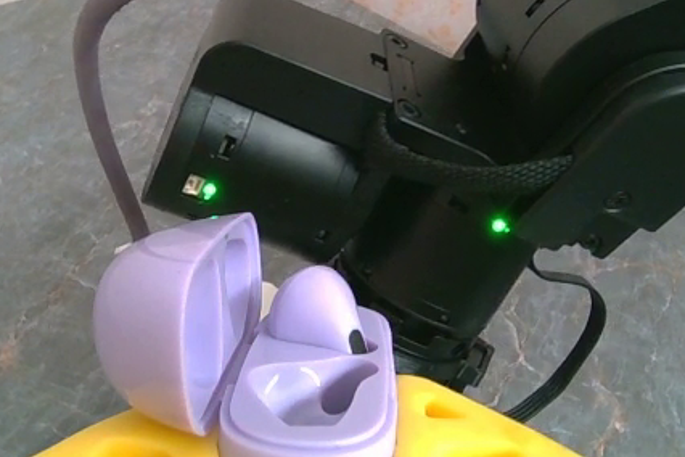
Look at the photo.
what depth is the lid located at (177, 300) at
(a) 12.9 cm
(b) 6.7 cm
(b) 6.7 cm
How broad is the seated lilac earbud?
1.2 cm
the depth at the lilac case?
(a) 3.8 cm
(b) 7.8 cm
(b) 7.8 cm
